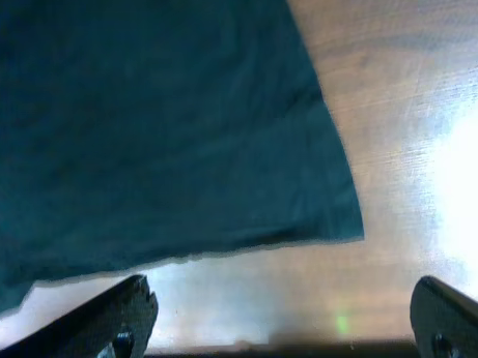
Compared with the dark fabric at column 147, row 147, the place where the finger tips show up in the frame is lower.
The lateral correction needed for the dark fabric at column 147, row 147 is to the left.
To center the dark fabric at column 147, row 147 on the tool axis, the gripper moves 11.5cm to the left and 2.9cm down.
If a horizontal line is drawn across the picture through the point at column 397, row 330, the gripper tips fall above it.
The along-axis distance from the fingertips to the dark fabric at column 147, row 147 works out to 19.5cm.
